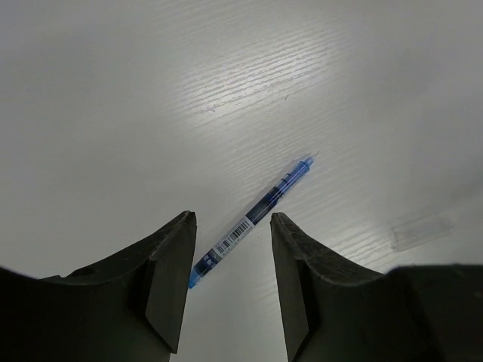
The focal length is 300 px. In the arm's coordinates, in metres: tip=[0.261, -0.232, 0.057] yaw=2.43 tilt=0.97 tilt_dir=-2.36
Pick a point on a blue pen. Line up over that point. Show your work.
Blue pen: pixel (245, 225)
Where the gripper would land: (226, 215)
Error right in the image ≈ 0.012 m
Error up in the image ≈ -0.007 m
Image right, in the arm's axes = (cos(yaw), sin(yaw)) = (cos(2.43), sin(2.43)) = (-0.757, 0.653)
Image up, in the arm's axes = (-sin(yaw), cos(yaw)) = (-0.653, -0.757)
Move = error right · image right + error up · image up = 0.012 · (-0.757, 0.653) + (-0.007) · (-0.653, -0.757) = (-0.005, 0.013) m
Target = tip + move = (0.261, -0.232) + (-0.005, 0.013) = (0.256, -0.219) m
Length of the move = √((-0.005)² + 0.013²) = 0.014 m
Lined up to begin with (within 0.02 m)? 0.014 < 0.02, so yes
